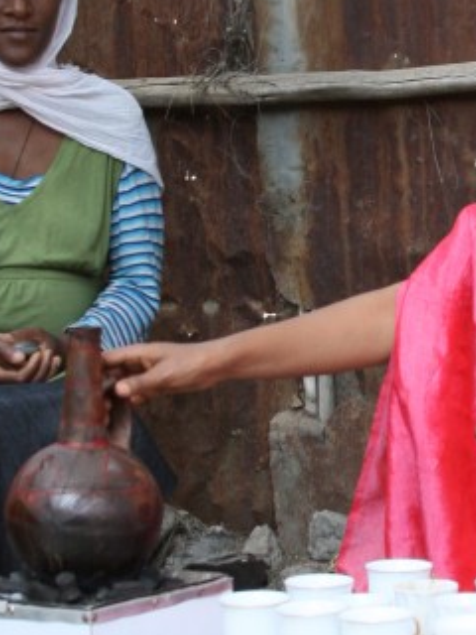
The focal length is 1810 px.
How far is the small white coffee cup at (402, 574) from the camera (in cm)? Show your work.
Edge pixels: (365, 574), (431, 574)
True span ≈ 9.7 cm
Span in the image = 431 − 365 = 66 px
Depth = focal length × true span / span in the image = 1810 × 9.7 / 66 = 266.0 cm
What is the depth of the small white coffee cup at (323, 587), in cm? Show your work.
Edge pixels: (283, 585), (353, 585)
True span ≈ 9.8 cm
Span in the image = 353 − 283 = 70 px
Depth = focal length × true span / span in the image = 1810 × 9.8 / 70 = 253.4 cm
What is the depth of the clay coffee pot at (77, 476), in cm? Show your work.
Edge pixels: (68, 336), (151, 555)
True span ≈ 35.9 cm
Span in the image = √((151 − 68)² + (555 − 336)²) = 234 px
Depth = focal length × true span / span in the image = 1810 × 35.9 / 234 = 277.7 cm
